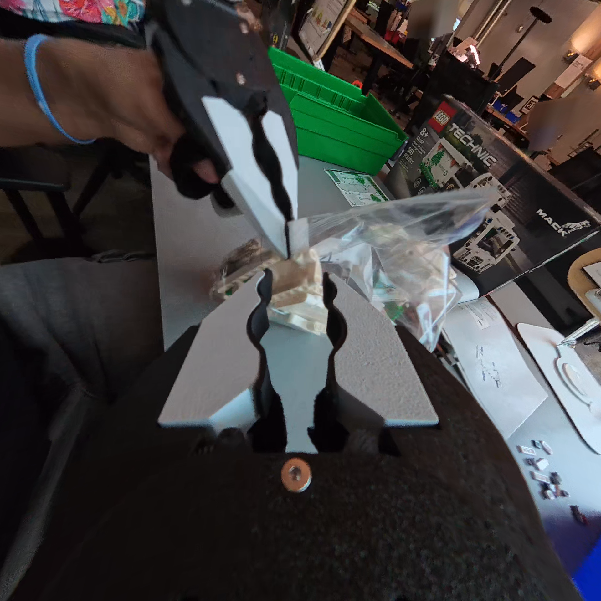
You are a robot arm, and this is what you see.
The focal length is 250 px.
How far does the camera sit from the green bin at x=331, y=130 (cm)? Roughly is fine.
=> 50 cm
Looking at this photo, what's the depth of the bag at x=390, y=247 (cm)? Roughly is fine.
=> 20 cm
For this image, determine the depth of the point at x=444, y=166. [cm] Roughly is fine.
=> 50 cm
Say how far the bag at x=390, y=247 is from the point at x=444, y=166. [cm] Roughly is fine.
=> 44 cm
Give me the depth of the point at x=247, y=313. [cm] Roughly is fine.
=> 10 cm
From this vantage point, how far off is the point at x=21, y=381 (cm)? Roughly is fine.
=> 24 cm
What's the distance between the green bin at x=331, y=130 and the point at x=571, y=306 (cm)? Roughly is fine.
=> 132 cm
